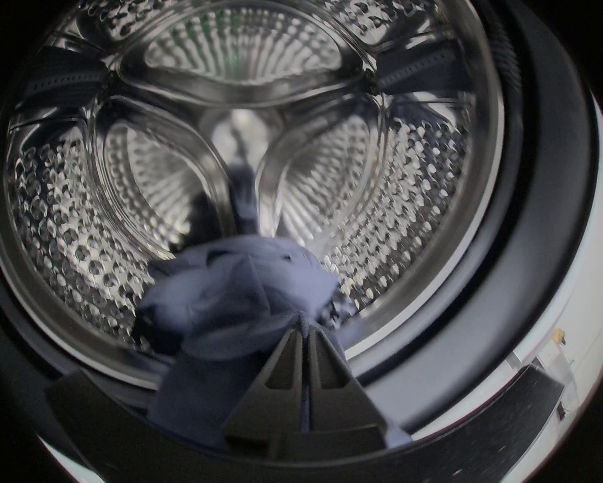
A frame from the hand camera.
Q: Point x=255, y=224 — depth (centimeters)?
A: 26.1 centimeters
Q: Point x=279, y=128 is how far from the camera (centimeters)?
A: 19.8 centimeters
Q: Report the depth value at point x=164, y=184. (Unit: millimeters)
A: 201 millimeters
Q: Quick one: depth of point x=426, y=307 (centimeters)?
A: 10.1 centimeters
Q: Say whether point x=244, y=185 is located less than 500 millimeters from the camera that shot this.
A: yep
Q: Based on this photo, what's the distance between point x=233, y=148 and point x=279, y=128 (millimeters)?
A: 70 millimeters
